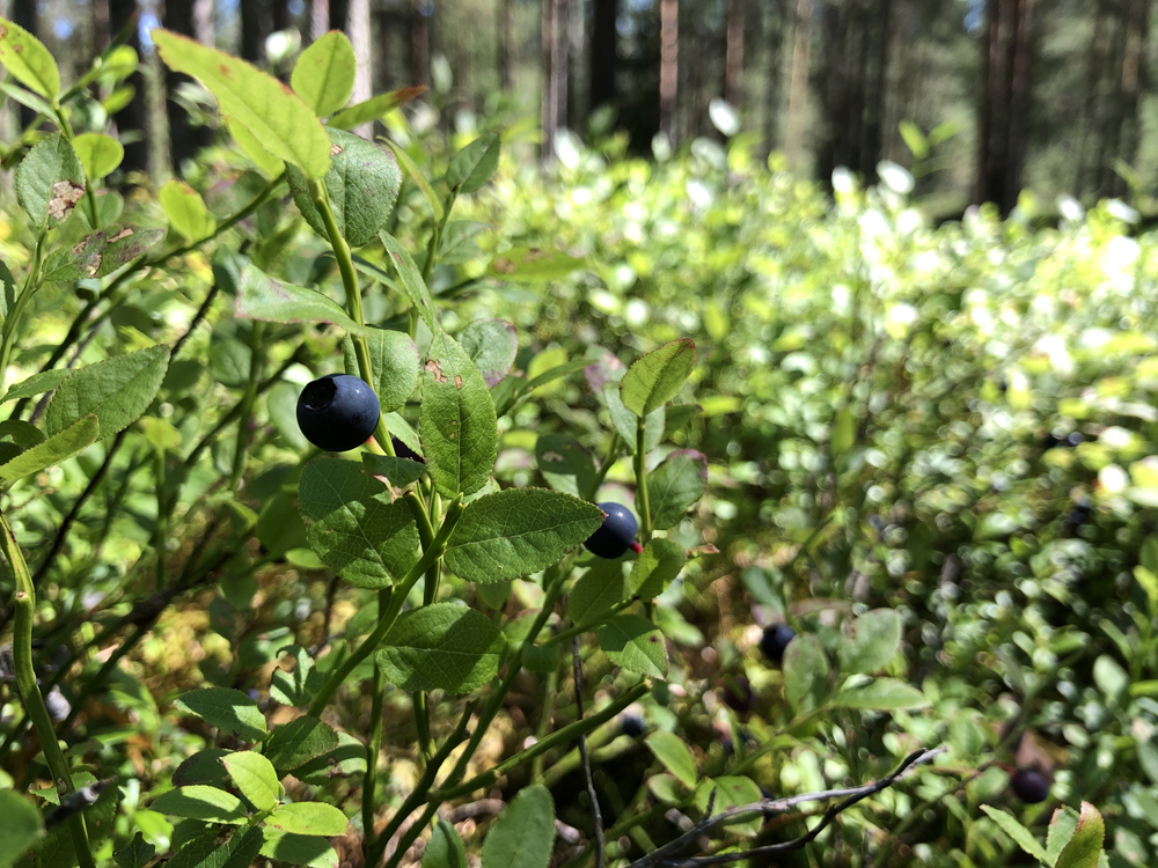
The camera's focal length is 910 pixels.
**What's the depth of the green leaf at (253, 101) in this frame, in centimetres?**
about 8.0 centimetres

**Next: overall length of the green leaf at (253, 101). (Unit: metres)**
about 0.019 metres

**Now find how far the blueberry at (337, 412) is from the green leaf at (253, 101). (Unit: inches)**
about 1.2 inches

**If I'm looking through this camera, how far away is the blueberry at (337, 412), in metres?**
about 0.092 metres

